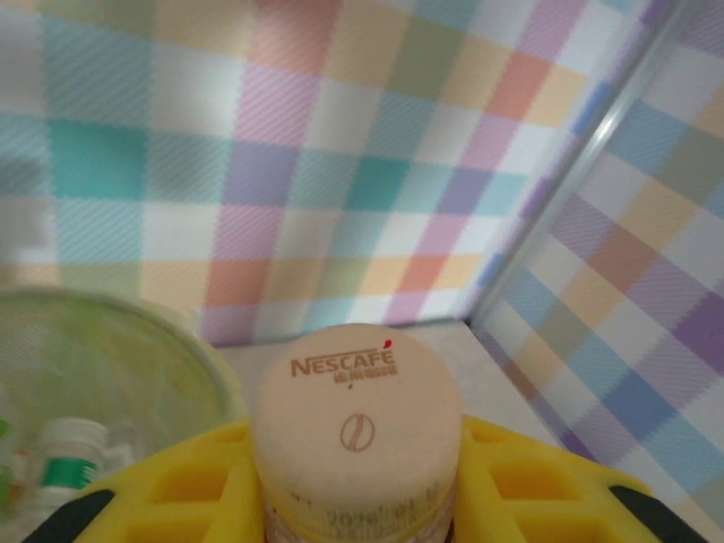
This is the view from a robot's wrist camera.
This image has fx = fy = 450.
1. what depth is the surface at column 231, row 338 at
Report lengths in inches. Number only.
28.2
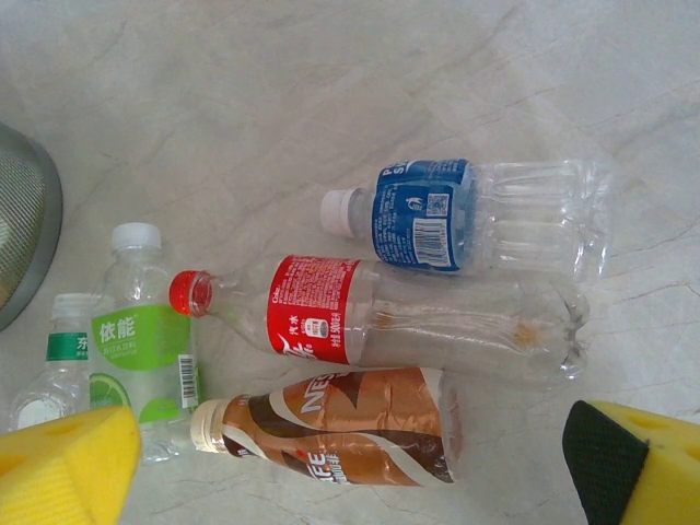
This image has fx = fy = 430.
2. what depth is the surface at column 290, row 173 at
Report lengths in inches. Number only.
12.7
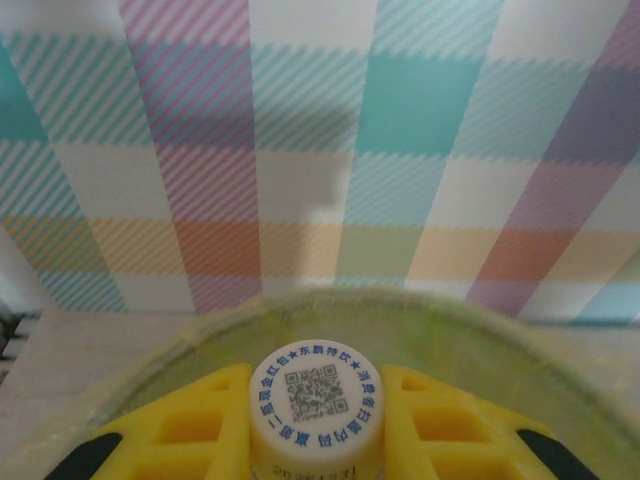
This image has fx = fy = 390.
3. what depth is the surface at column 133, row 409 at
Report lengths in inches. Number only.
6.5
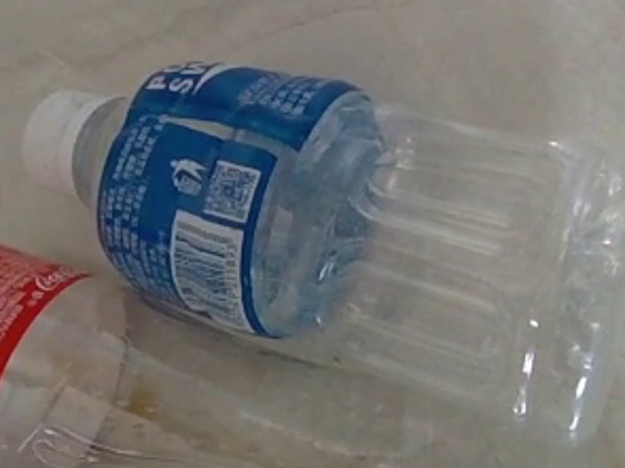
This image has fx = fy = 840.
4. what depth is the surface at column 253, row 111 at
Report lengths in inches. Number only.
7.4
